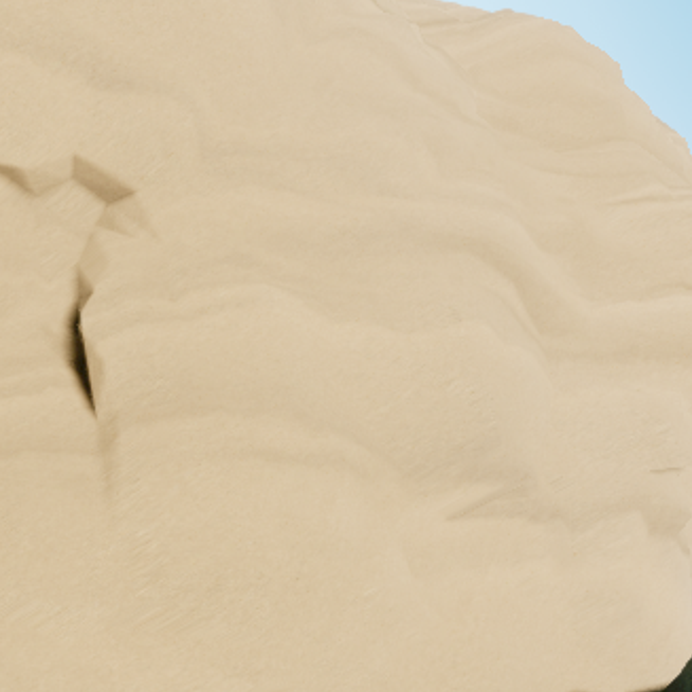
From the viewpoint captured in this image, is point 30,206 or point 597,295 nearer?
point 30,206

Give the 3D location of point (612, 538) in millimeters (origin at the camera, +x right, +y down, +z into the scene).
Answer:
(2794, 2029, 7148)

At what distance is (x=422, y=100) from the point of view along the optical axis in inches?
323

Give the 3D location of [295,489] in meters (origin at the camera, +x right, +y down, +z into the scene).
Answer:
(-0.44, 1.24, 5.75)

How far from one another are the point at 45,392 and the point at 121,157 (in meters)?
2.48

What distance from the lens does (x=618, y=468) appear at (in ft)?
23.8

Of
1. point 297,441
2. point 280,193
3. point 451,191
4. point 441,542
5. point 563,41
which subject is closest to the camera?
point 297,441

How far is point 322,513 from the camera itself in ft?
18.9

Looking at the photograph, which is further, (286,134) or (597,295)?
(597,295)

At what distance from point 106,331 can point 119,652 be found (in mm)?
2829

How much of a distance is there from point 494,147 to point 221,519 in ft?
19.1

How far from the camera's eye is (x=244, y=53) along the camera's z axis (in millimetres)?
7336

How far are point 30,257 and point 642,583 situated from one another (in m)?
7.44

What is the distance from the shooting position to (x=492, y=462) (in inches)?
259

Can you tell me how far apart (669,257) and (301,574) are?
606 cm

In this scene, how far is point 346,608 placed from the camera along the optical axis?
5.78m

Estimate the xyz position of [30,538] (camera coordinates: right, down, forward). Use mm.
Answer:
(-2610, 1596, 5471)

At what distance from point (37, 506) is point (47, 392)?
4.29 ft

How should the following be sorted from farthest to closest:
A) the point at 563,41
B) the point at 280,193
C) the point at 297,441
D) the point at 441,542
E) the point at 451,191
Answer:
1. the point at 563,41
2. the point at 451,191
3. the point at 280,193
4. the point at 441,542
5. the point at 297,441

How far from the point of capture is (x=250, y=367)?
20.2ft

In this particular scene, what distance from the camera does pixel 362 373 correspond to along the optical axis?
6570 millimetres

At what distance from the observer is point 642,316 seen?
8052 millimetres

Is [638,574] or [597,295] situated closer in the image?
[638,574]
